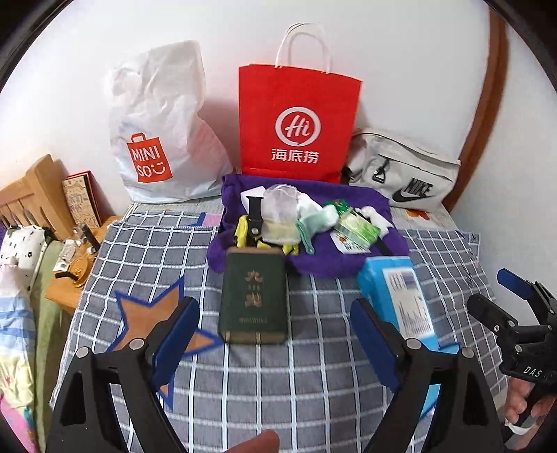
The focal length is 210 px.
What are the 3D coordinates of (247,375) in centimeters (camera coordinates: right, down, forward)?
(-3.5, 16.9, 23.2)

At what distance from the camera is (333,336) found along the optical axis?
27.5 cm

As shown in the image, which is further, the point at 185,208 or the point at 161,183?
the point at 185,208

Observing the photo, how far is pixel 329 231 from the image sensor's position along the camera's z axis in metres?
0.398

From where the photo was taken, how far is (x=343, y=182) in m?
0.524

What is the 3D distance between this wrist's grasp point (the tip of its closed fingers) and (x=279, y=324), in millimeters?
109

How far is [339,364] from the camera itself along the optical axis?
0.811ft

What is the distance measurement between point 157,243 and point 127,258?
0.217 feet

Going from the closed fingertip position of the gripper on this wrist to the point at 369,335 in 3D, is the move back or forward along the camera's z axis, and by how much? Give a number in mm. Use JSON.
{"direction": "back", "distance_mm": 42}

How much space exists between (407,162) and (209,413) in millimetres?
591

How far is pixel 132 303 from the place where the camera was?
27.1 centimetres

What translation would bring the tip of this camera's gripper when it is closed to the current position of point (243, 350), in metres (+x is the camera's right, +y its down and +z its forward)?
(-0.041, 0.108, 0.124)

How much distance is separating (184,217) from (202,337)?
0.240 metres

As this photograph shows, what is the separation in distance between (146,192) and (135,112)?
7.38 inches

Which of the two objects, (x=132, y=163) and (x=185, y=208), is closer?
(x=132, y=163)

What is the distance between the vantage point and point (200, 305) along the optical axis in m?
0.289

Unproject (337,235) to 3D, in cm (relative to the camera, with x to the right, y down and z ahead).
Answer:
(11.6, -1.3, 38.5)

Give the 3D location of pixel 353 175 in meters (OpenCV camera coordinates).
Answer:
(0.192, -0.164, 0.486)

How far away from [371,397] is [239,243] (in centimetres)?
30.1

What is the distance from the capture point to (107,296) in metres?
0.267

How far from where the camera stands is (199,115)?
1.408ft

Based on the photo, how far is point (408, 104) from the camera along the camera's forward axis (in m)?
0.401

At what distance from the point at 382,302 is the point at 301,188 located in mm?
295

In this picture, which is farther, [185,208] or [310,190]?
[310,190]

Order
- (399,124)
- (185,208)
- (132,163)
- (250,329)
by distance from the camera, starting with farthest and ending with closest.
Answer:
(399,124), (185,208), (132,163), (250,329)

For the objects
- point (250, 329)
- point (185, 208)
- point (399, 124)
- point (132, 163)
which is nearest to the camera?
point (250, 329)

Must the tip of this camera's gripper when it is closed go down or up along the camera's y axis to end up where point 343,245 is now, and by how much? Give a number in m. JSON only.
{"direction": "up", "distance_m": 0.029}
